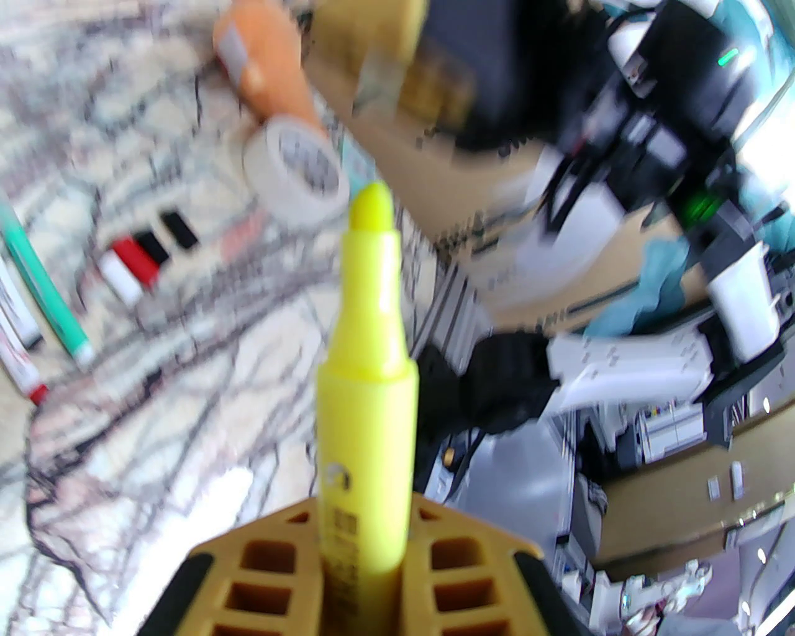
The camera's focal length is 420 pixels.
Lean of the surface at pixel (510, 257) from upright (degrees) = 3
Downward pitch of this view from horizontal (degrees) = 32
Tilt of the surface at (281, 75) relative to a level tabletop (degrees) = 32
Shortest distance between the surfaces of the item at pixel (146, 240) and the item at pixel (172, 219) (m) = 0.018
